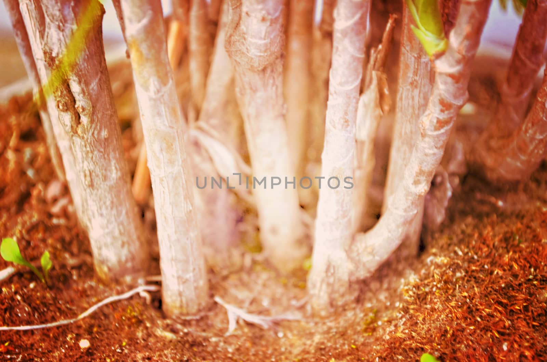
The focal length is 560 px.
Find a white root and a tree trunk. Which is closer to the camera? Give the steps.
White root: pixel (251, 317), depth ≈ 40.3 cm
Tree trunk: pixel (409, 120), depth ≈ 36.1 cm
Comparison: 36.1 < 40.3
Closer: tree trunk
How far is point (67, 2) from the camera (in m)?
0.313
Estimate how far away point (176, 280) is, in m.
0.381
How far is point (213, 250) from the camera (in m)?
0.452
